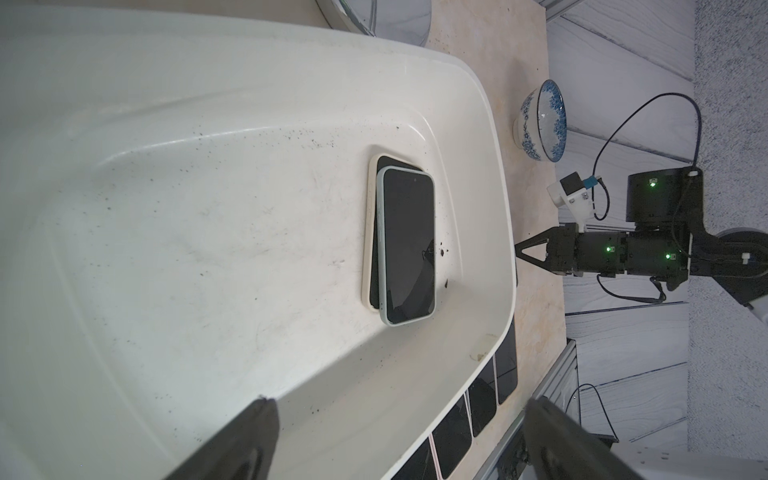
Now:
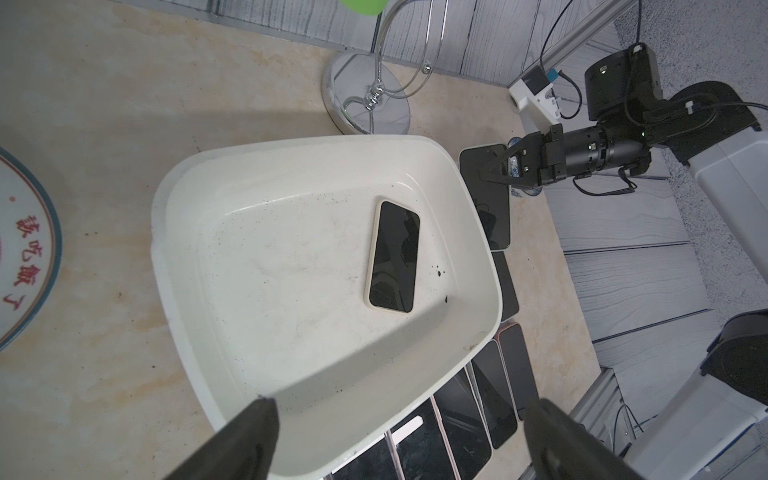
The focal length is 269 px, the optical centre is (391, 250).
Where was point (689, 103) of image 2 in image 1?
moved
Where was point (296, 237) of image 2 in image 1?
[254, 199]
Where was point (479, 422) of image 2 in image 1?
[462, 415]
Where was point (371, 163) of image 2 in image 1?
[377, 90]
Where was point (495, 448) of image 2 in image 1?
[474, 436]
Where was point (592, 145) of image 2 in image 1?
moved
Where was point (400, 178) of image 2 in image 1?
[410, 119]
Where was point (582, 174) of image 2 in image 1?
moved
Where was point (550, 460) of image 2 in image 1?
on the gripper
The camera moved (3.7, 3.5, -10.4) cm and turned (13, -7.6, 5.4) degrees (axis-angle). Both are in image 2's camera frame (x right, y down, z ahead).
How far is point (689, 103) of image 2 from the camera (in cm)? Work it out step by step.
In image 1: it moved, so can't triangulate
Depth ~ 26.5 cm
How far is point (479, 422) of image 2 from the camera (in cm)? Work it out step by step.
In image 1: (462, 415)
Lens distortion: small, but non-square pixels can throw off triangulation
Depth ~ 40.8 cm
